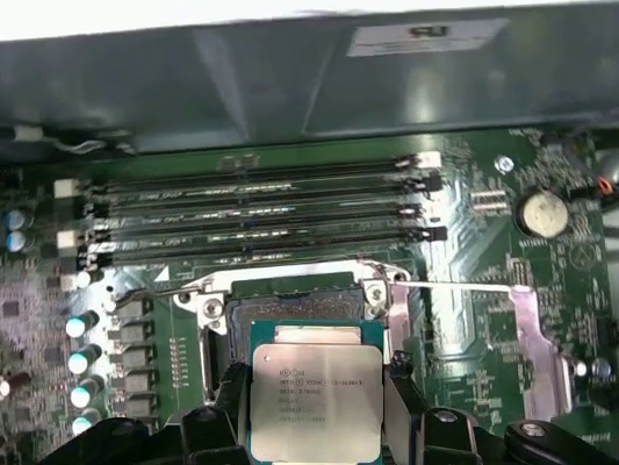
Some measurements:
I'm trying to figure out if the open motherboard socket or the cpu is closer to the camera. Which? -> cpu
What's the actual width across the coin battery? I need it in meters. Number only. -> 0.023
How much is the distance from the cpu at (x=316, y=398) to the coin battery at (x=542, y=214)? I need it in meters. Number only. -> 0.129
